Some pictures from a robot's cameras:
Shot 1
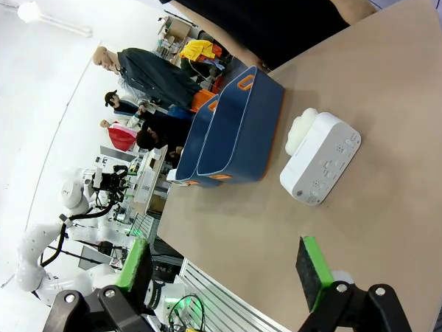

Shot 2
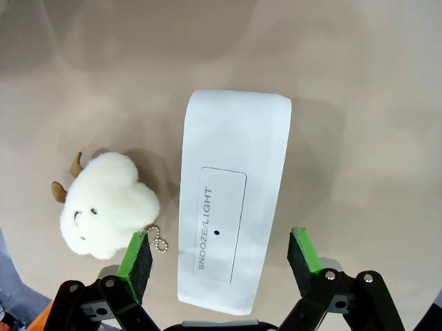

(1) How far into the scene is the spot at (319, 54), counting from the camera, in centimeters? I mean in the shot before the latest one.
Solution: Approximately 55 cm.
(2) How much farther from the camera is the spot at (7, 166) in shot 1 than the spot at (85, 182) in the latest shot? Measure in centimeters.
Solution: 340 cm.
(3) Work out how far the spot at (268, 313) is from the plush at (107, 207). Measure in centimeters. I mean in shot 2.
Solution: Approximately 19 cm.
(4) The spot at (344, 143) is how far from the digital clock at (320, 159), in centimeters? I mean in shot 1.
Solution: Approximately 4 cm.
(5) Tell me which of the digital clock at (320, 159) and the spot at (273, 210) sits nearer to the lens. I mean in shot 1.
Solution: The digital clock at (320, 159).
